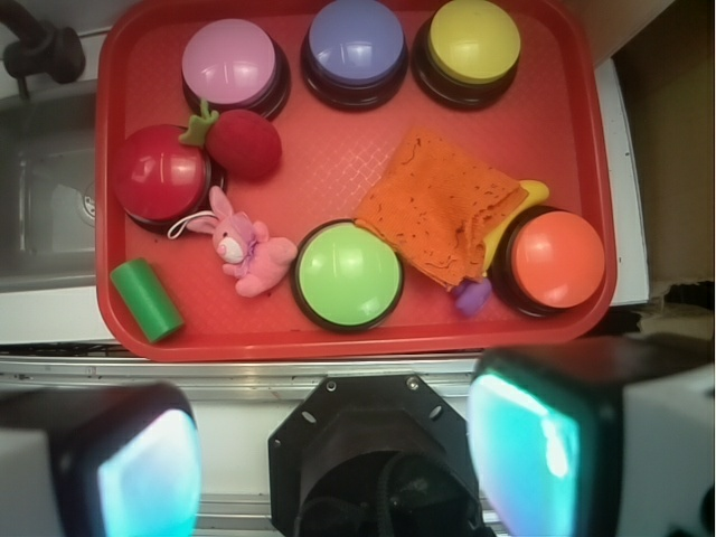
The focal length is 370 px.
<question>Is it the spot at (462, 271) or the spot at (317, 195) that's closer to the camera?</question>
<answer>The spot at (462, 271)</answer>
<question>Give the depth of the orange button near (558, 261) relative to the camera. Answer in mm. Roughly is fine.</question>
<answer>About 261 mm</answer>
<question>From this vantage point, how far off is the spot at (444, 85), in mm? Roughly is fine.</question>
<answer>About 286 mm</answer>
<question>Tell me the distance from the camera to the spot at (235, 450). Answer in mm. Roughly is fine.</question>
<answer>About 288 mm</answer>
